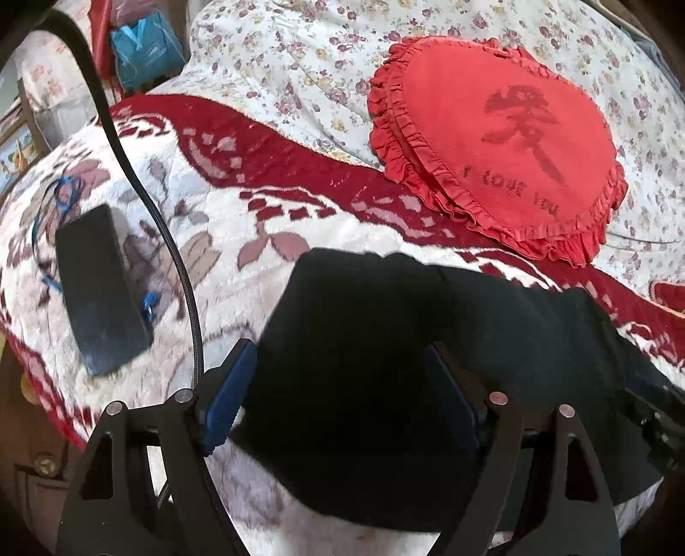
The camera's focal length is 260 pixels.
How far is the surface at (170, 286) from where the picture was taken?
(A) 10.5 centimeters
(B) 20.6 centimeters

(B)

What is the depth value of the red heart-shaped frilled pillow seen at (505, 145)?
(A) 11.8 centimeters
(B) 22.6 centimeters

(B)

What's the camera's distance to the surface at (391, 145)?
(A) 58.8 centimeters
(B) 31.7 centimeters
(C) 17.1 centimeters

(B)

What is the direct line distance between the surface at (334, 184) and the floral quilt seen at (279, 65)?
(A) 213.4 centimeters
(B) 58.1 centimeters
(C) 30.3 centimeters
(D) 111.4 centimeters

(C)

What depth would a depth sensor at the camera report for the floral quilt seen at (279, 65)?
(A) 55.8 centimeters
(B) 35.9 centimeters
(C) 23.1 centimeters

(B)

